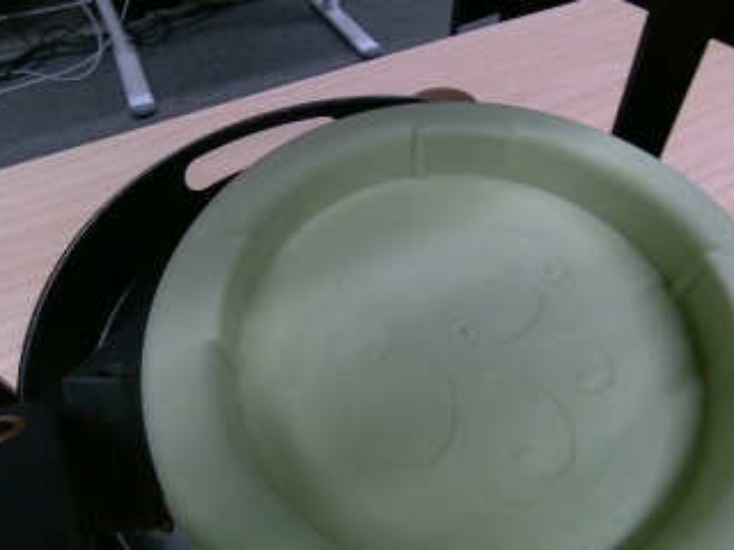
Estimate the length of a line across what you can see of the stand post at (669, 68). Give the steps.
Real size ≈ 2.2 cm
Endpoints: (636, 54), (690, 78)
Size in pixels = √((690 − 636)² + (78 − 54)²) = 59 px
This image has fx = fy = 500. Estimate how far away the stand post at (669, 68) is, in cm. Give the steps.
Depth = focal length × real size ÷ size in pixels = 500 × 2.2 ÷ 59 = 18.6 cm
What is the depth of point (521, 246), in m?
0.09
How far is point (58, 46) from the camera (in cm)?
166.5
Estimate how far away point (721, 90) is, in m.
0.35
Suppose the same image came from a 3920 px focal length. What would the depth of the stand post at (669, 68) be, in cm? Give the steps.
Depth = focal length × real size ÷ size in pixels = 3920 × 2.2 ÷ 59 = 146.2 cm
